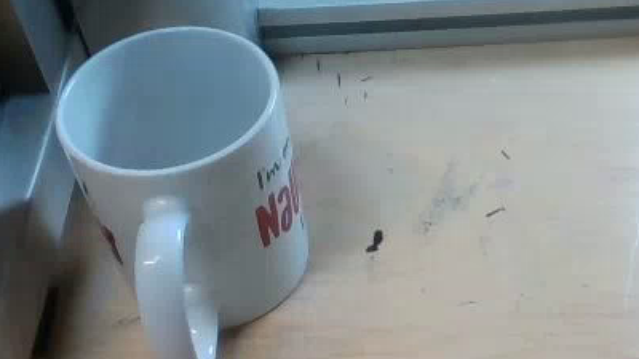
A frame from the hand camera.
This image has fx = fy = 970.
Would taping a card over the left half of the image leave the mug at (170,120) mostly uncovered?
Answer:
no
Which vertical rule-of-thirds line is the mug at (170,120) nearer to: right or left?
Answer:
left
